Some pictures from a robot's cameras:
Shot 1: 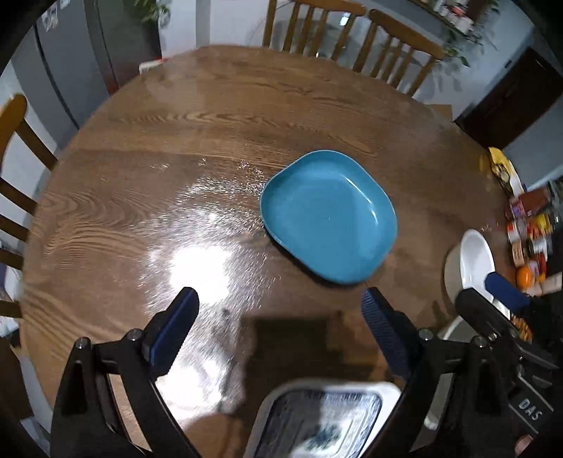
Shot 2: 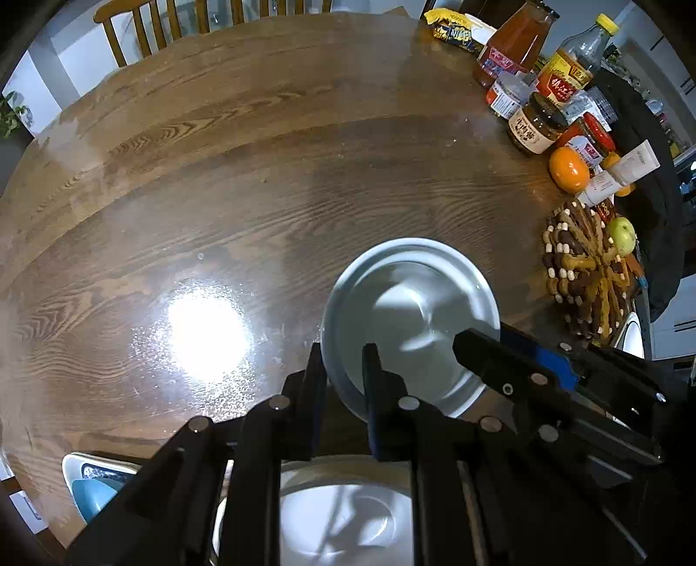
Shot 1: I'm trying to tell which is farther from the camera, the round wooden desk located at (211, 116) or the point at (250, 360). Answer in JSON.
{"estimate": "round wooden desk located at (211, 116)"}
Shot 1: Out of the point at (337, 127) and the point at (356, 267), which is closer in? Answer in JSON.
{"estimate": "point at (356, 267)"}
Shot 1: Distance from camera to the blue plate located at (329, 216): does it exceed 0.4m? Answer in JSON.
{"estimate": false}
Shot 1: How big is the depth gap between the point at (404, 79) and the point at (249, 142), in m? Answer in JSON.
{"estimate_m": 0.635}
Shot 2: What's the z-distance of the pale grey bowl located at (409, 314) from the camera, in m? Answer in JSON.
{"estimate_m": 0.154}
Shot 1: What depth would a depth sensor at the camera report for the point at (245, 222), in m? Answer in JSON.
{"estimate_m": 0.207}
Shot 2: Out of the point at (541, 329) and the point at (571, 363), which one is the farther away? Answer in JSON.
{"estimate": "point at (541, 329)"}
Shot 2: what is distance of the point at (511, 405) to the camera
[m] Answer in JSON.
{"estimate_m": 0.174}
